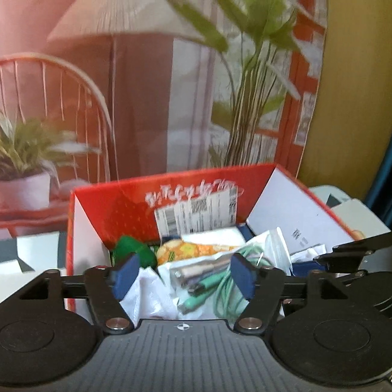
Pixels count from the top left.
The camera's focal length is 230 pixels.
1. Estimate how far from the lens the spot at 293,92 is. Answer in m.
0.480m
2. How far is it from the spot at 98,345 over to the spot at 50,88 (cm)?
41.5cm
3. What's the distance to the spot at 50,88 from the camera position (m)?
0.302m
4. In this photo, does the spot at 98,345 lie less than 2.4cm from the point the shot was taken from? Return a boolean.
False
